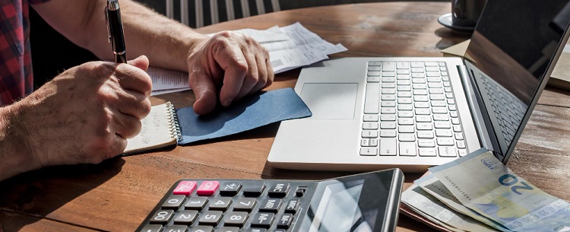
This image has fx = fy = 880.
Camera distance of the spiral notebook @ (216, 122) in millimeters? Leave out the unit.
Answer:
824
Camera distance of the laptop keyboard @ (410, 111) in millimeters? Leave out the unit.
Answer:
803
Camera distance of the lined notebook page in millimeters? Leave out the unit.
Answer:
808
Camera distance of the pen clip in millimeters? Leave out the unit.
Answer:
756
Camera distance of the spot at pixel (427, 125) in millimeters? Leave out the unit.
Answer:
771
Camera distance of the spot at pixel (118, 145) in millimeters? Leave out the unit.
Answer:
755
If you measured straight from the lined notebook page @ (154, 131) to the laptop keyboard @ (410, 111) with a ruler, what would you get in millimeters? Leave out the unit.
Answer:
235
